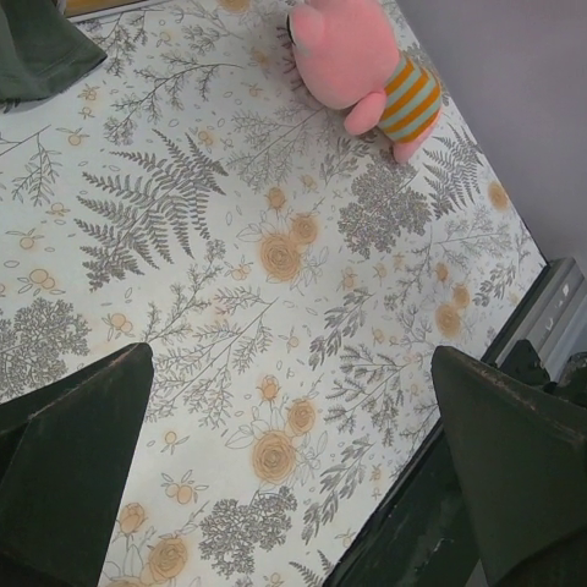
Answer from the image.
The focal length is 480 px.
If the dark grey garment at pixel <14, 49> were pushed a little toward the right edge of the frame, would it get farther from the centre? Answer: no
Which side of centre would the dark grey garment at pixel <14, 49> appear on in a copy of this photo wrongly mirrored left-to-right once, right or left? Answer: right
